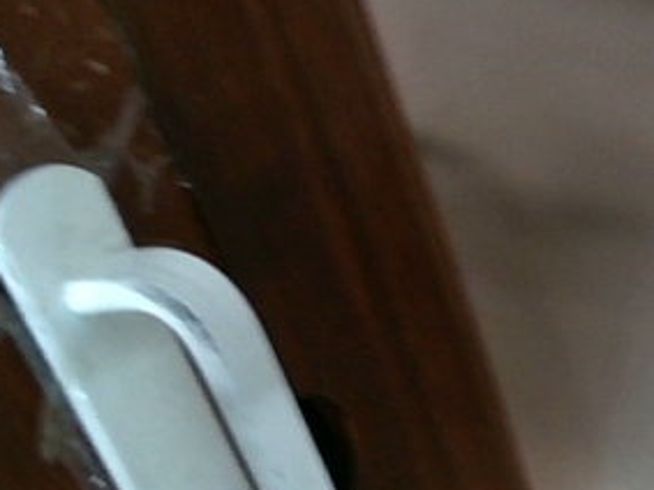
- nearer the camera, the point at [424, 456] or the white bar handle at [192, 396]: the white bar handle at [192, 396]
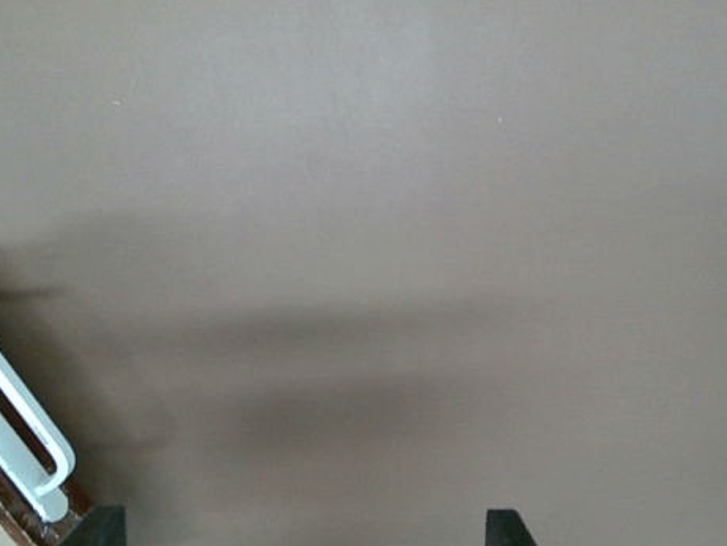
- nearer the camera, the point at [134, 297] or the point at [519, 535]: the point at [519, 535]
